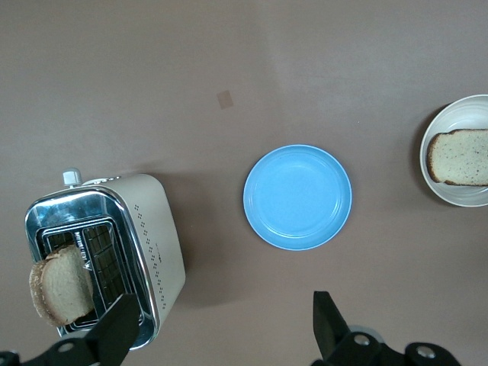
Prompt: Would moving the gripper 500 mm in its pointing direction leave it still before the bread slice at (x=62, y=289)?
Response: No.

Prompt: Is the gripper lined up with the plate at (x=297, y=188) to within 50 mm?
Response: No.

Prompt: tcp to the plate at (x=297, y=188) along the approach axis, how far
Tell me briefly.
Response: About 393 mm, forward only.

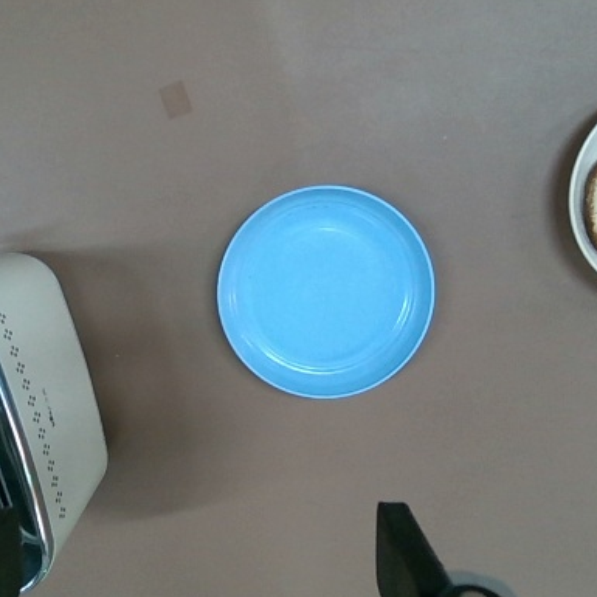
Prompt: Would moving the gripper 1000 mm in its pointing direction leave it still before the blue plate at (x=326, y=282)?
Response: No.

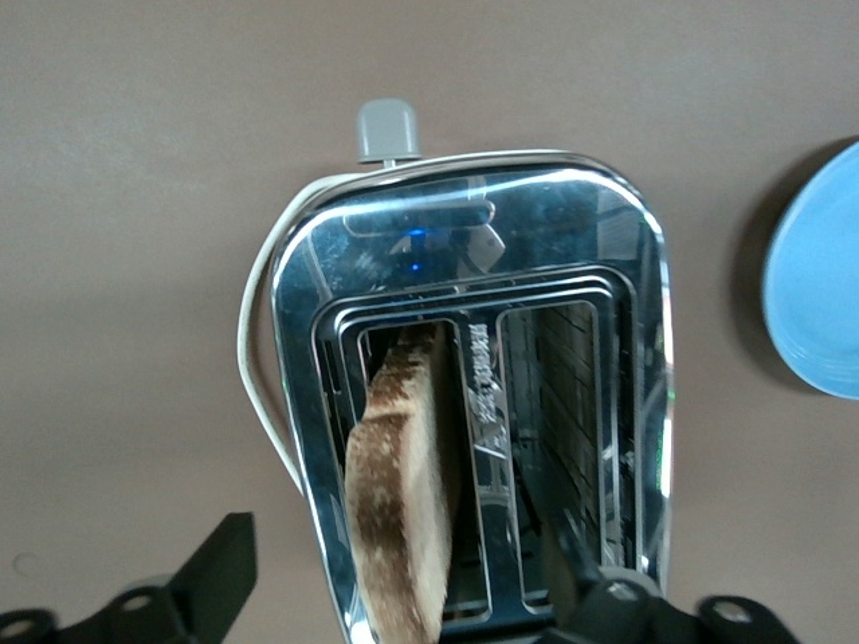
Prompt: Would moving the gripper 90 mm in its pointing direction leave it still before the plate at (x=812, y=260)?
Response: Yes.

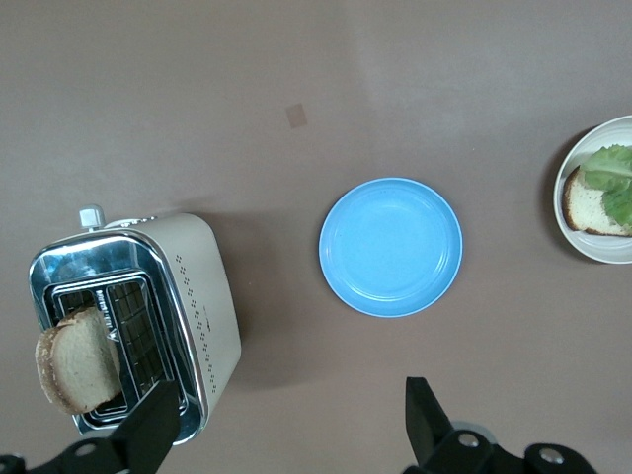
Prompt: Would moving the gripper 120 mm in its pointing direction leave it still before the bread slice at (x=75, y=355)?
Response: Yes.

